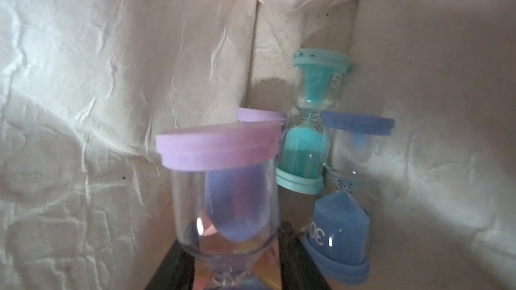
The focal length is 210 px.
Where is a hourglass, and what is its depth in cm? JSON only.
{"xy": [219, 159], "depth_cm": 6.1}
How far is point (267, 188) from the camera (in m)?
0.073
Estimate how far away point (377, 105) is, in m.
0.151
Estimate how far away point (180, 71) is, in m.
0.139
